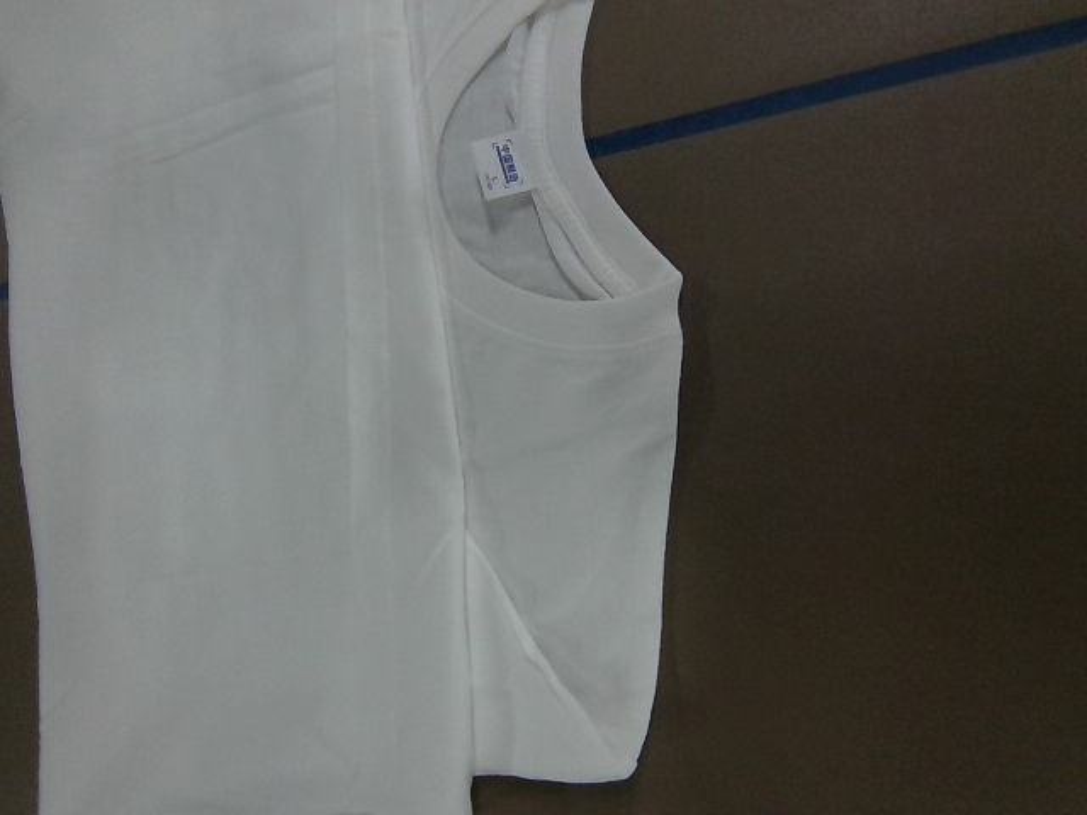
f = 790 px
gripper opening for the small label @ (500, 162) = 0.9 inches.
